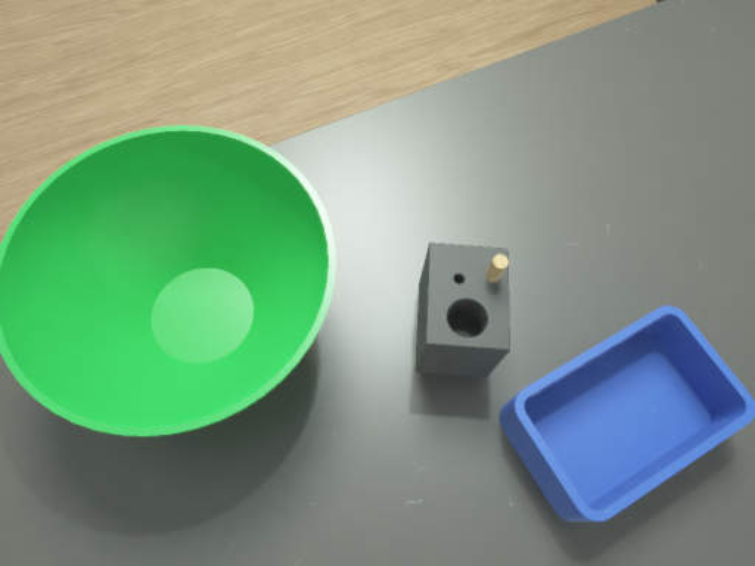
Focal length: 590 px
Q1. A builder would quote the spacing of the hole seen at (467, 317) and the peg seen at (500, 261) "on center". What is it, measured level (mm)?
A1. 30

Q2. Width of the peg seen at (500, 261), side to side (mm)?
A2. 8

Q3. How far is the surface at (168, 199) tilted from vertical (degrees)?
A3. 35

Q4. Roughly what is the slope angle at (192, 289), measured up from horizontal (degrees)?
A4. 0

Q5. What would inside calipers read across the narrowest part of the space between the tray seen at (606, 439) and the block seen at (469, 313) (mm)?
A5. 20

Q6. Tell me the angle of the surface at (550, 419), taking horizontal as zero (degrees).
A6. 0

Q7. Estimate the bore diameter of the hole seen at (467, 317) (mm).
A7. 23

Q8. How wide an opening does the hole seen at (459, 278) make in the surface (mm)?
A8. 7

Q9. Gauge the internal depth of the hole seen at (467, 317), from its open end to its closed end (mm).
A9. 27

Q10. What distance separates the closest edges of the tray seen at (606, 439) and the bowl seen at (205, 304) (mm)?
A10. 118

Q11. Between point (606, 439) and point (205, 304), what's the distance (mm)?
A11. 268

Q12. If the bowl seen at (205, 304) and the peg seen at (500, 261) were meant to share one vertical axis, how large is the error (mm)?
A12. 178

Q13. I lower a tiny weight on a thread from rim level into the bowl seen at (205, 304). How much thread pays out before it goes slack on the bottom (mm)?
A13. 79

